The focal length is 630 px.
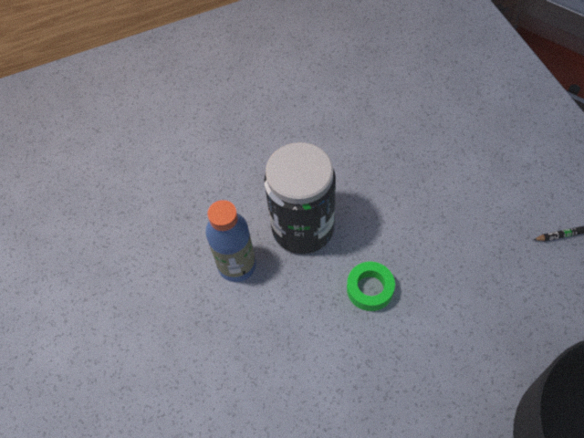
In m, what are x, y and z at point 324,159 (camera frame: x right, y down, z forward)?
(0.035, -0.064, 0.679)

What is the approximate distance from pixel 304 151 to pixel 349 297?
0.592ft

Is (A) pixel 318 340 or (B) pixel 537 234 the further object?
(B) pixel 537 234

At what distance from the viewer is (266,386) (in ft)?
2.282

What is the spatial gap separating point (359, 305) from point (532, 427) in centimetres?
22.2

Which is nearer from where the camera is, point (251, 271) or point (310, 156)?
point (310, 156)

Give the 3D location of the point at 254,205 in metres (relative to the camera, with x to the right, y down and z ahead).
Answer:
(-0.048, -0.017, 0.809)

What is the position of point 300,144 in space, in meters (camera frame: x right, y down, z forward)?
(0.009, -0.081, 0.690)

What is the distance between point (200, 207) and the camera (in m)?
0.811

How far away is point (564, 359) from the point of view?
640mm

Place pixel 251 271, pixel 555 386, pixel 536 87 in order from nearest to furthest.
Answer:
pixel 555 386, pixel 251 271, pixel 536 87

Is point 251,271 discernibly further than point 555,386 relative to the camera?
Yes

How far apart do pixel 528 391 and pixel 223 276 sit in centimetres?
35.7

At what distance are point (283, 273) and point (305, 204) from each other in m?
0.122

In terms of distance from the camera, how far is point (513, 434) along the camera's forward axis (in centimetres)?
65.8

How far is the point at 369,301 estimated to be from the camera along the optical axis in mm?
718

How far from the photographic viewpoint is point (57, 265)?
780 millimetres

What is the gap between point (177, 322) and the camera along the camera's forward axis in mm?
736

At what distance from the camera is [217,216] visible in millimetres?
657

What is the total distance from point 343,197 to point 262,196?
104 mm

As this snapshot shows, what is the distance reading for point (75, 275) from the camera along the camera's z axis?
77.2 cm

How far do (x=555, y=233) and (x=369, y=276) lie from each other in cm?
23.0

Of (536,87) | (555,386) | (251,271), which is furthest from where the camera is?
(536,87)
